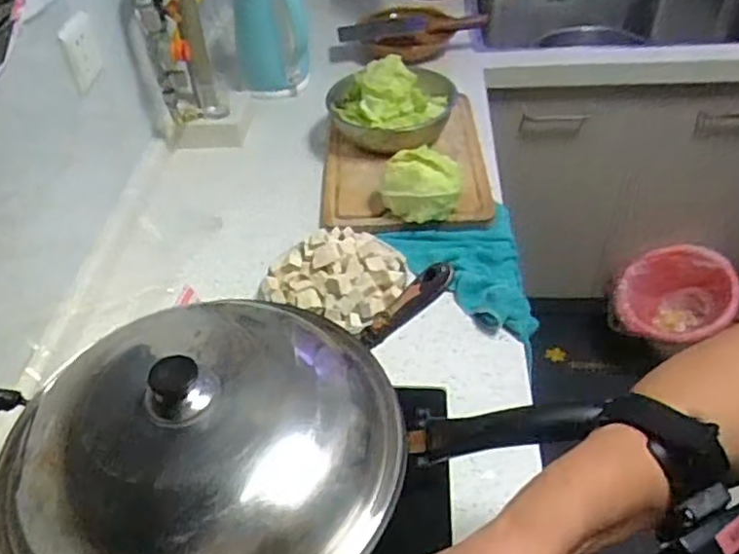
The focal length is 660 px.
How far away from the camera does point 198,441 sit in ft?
1.632

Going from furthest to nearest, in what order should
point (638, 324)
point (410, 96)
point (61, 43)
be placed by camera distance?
point (638, 324), point (410, 96), point (61, 43)

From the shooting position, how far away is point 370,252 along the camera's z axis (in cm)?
86.8

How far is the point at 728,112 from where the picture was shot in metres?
1.445

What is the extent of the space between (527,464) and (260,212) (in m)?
0.598

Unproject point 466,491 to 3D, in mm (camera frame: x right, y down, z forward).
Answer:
(100, 223, 687)

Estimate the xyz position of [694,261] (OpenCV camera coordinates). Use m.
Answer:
(0.781, -0.037, 1.646)

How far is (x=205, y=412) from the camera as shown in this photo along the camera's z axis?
506mm

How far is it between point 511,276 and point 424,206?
155 millimetres

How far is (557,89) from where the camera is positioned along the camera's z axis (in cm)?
140.8

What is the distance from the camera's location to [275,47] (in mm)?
1341

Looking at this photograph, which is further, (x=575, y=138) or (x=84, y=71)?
(x=575, y=138)

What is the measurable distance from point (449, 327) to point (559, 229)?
912mm

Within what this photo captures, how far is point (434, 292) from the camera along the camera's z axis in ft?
2.045

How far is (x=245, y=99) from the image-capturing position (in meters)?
1.262

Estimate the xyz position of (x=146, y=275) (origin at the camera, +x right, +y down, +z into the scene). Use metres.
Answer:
(-0.325, -0.003, 0.933)

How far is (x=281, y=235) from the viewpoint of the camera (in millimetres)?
1052

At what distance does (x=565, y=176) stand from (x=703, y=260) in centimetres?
40.7

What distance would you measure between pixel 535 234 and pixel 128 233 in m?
1.067

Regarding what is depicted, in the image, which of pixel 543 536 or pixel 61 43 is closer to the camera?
pixel 543 536

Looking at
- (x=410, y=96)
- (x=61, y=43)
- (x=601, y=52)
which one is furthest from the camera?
(x=601, y=52)

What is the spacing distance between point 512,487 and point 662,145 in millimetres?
1080

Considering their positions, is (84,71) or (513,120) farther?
(513,120)
